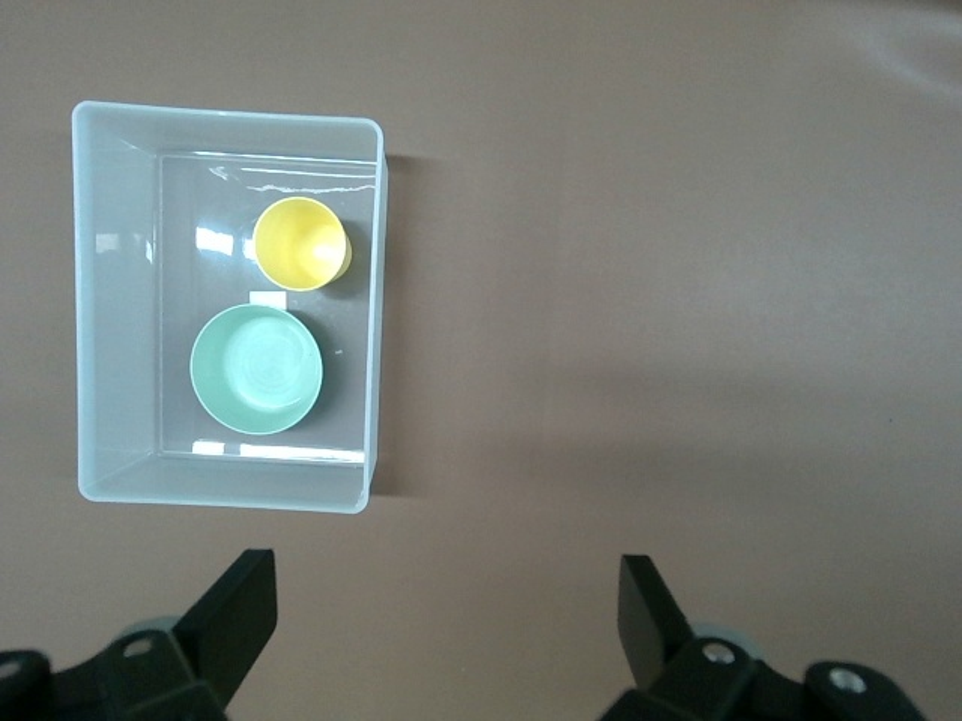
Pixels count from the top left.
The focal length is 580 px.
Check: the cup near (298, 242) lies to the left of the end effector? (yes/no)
yes
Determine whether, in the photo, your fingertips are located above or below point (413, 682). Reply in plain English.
In the photo, the fingertips are above point (413, 682).
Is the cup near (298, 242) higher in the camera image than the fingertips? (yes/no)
Yes.
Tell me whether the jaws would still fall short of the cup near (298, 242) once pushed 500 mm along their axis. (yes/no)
no
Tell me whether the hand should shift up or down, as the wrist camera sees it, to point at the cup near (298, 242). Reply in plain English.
To line up on the cup near (298, 242), the camera view shows the gripper should go up.
